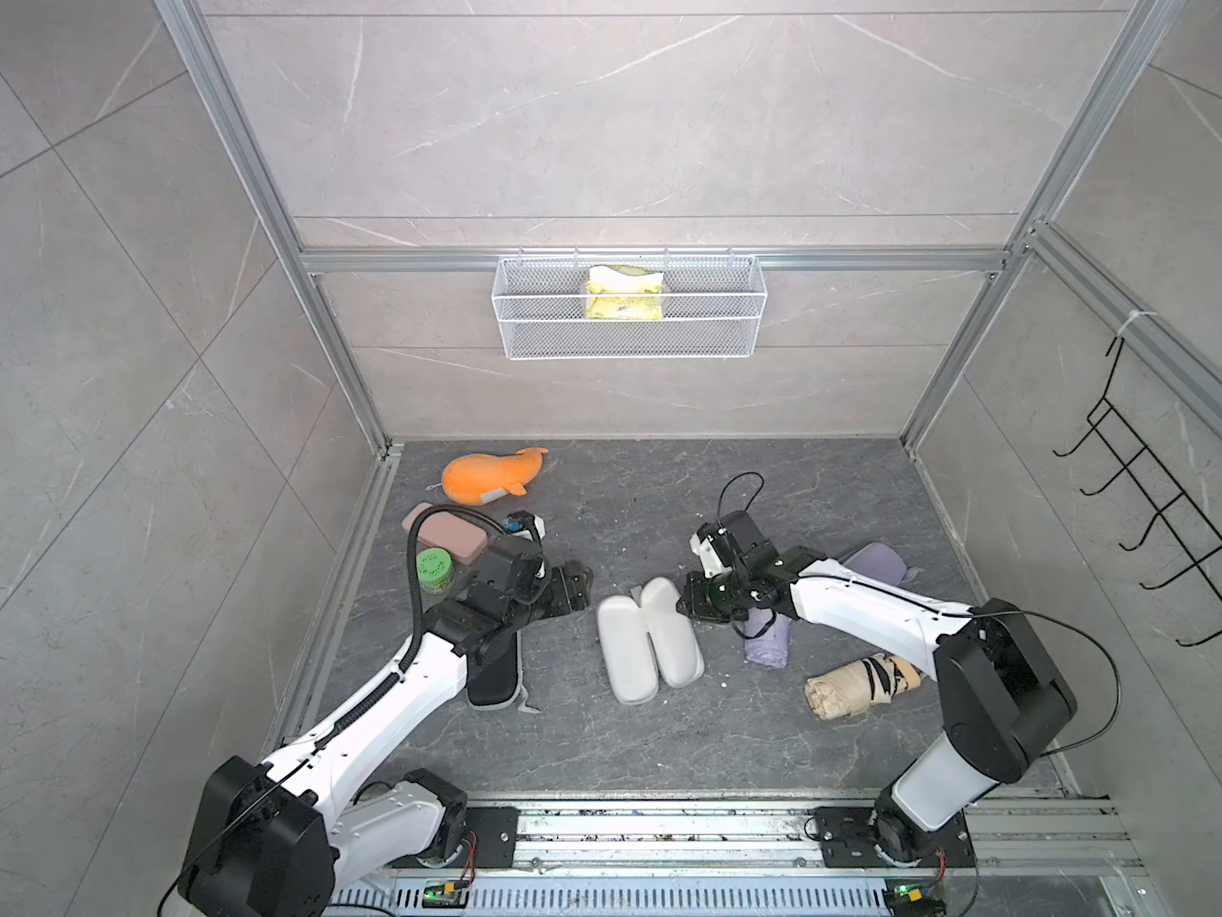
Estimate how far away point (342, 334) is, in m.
1.058
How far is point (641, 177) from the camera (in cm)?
84.4
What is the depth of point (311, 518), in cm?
101.5
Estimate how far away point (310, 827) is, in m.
0.396
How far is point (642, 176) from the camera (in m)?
0.842
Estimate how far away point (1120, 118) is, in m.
0.757
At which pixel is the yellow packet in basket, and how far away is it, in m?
(614, 291), 0.888 m
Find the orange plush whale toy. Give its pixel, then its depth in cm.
(470, 480), 109.1 cm
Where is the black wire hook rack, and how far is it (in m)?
(1168, 507), 0.690 m
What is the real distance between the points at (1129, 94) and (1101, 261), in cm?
20.9
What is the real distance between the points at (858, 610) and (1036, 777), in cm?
53.1
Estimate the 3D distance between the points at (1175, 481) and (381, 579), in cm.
117.5
